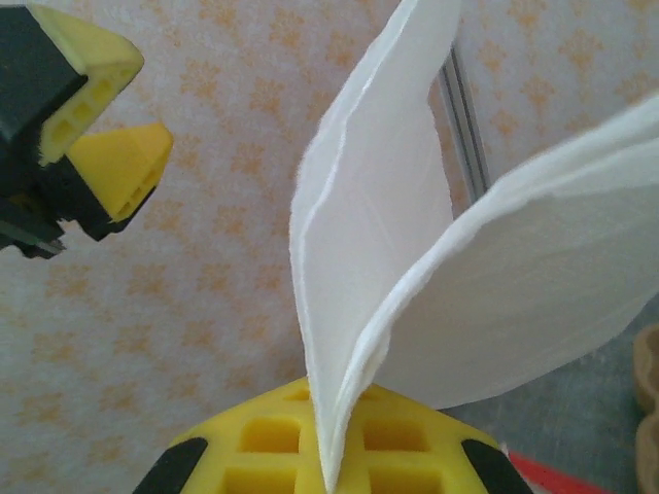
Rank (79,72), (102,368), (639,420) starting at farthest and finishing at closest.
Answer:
(102,368)
(639,420)
(79,72)

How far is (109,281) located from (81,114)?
43.4 cm

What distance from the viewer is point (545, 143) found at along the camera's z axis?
0.688 metres

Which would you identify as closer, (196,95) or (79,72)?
(79,72)

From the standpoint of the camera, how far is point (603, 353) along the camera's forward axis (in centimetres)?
57.1

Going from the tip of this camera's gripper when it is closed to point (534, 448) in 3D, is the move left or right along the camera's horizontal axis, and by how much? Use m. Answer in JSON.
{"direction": "right", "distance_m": 0.262}

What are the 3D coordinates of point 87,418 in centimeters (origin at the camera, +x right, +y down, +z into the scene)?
(-35.7, 25.3, 57.7)

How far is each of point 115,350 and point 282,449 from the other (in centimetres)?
59.3

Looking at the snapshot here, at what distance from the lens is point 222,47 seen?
0.523 m

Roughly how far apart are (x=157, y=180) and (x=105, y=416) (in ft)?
1.664

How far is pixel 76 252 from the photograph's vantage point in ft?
1.655

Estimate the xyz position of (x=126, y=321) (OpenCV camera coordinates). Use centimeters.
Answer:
(-29.3, 11.0, 56.5)

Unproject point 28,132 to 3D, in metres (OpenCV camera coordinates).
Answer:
(-0.111, -0.041, 0.145)

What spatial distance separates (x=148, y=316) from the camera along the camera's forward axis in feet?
1.903

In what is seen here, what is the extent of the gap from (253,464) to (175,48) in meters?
0.546

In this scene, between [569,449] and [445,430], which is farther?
[569,449]

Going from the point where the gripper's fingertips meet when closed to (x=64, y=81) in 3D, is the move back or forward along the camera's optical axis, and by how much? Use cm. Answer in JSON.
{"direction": "forward", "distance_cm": 5.7}

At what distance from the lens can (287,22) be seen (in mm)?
557

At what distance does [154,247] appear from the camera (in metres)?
0.555

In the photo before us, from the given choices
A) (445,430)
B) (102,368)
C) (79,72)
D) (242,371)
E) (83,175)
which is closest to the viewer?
(445,430)

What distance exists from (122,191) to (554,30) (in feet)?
1.978

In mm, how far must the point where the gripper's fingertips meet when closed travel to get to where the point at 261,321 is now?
616

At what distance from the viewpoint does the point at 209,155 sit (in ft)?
1.825

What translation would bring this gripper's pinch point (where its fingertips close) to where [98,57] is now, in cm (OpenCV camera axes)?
(-9.5, -11.0, 6.7)

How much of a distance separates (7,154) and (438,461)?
0.170 meters

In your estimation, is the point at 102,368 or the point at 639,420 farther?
the point at 102,368

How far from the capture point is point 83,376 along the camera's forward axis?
557 mm
